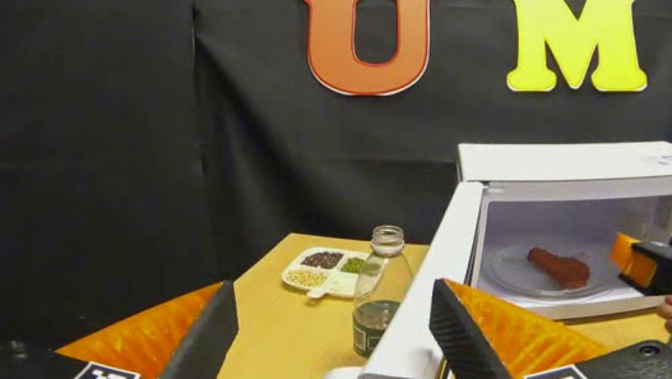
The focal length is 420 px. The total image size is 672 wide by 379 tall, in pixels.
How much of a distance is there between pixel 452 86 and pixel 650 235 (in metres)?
0.52

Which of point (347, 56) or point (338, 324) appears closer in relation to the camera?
point (338, 324)

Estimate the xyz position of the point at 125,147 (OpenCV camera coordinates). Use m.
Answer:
(-0.412, -0.076, 0.721)

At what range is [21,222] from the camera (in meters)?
0.57

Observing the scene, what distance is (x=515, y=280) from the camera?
553 mm

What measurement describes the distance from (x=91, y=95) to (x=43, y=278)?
0.41 metres

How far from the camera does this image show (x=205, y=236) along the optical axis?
2.997 feet

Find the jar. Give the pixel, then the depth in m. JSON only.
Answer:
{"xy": [378, 287], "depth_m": 0.356}

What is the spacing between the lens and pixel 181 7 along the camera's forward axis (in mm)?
744

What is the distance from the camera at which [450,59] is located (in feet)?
2.55

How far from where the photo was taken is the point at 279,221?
3.071ft

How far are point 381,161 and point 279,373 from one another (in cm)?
55.3

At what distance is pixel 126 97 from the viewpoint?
0.70 metres

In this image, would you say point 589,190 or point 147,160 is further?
point 147,160

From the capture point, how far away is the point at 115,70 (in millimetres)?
666

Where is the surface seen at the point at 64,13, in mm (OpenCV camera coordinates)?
(-499, -326, 550)

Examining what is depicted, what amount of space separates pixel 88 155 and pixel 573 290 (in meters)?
0.83

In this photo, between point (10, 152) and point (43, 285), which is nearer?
point (10, 152)
